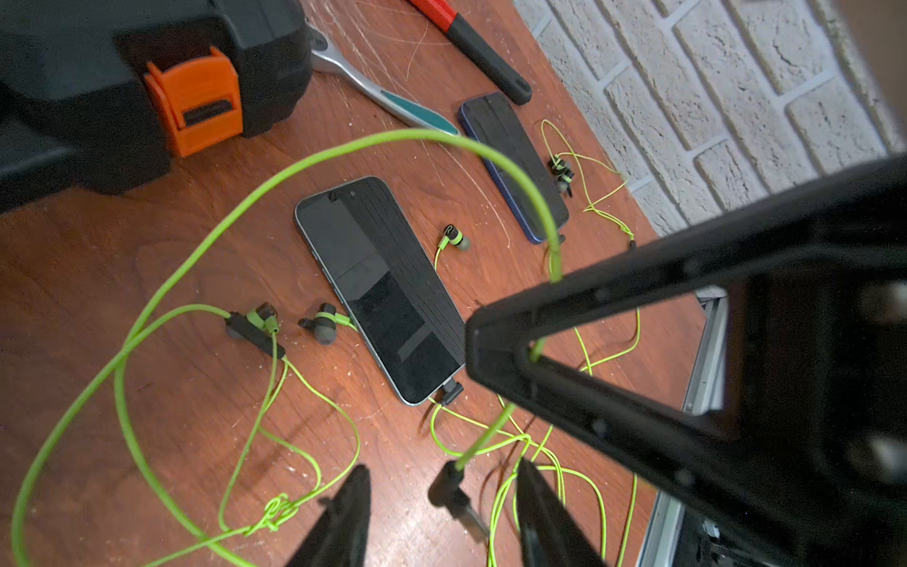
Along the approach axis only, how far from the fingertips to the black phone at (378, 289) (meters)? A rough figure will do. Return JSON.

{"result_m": 0.13}

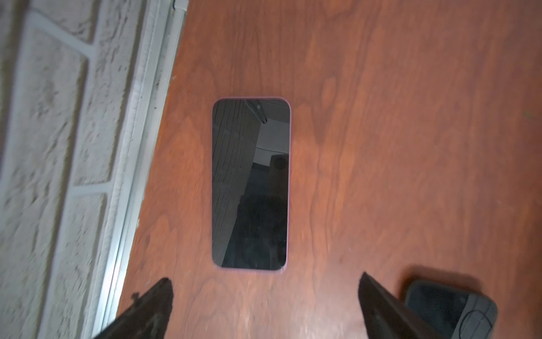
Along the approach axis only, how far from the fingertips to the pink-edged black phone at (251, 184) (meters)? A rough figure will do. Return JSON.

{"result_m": 0.10}

